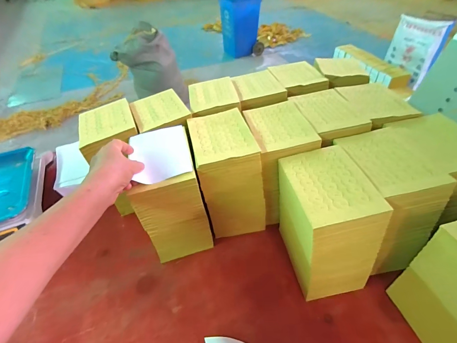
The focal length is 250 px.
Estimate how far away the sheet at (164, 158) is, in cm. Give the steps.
Edges: (128, 157), (188, 144)
True span ≈ 11.8 cm
Span in pixels = √((188 − 128)² + (157 − 144)²) = 61 px
Distance from the camera = focal length × true span / span in pixels = 250 × 11.8 / 61 = 48.4 cm
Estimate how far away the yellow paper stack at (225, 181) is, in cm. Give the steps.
Edges: (218, 112), (242, 234)
True span ≈ 27.7 cm
Span in pixels = √((242 − 218)² + (234 − 112)²) = 124 px
Distance from the camera = focal length × true span / span in pixels = 250 × 27.7 / 124 = 55.8 cm
